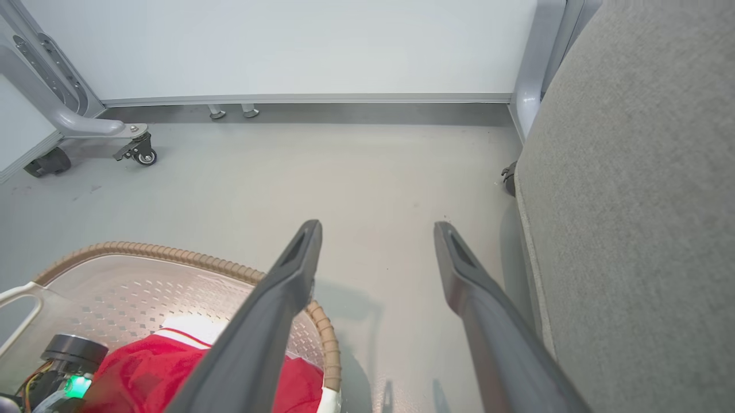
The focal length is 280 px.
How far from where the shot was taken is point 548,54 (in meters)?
0.439

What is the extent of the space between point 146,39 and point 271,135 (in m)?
0.294

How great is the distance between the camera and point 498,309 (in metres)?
0.071

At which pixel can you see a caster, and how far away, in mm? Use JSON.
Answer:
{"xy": [135, 151], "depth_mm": 558}

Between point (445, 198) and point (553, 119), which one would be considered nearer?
point (553, 119)

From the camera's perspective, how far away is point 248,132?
640mm

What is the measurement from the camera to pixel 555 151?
0.221 metres

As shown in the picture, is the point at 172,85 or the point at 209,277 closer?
the point at 209,277

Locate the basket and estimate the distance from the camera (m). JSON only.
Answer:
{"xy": [172, 254], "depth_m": 0.241}

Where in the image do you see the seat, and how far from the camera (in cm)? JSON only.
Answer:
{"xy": [631, 201], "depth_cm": 13.4}

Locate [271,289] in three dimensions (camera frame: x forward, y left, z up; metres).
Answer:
(0.077, 0.026, -0.023)

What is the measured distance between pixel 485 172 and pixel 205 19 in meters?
0.566

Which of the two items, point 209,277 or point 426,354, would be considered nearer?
point 209,277

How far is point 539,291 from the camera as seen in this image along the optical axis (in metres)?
0.226

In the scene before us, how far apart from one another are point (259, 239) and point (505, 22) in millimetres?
512

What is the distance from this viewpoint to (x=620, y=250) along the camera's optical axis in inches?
5.41

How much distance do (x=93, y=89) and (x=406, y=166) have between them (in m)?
0.761

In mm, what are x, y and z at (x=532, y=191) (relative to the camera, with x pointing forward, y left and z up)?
(261, -155, 14)

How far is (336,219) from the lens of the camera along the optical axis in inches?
17.57

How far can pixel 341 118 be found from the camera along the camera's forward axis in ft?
2.080
